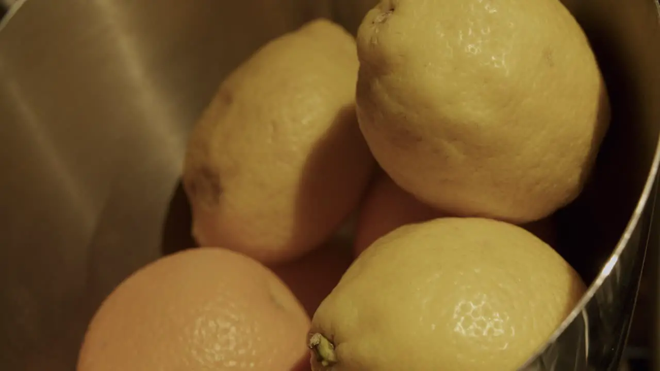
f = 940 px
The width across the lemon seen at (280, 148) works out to 0.058 m.
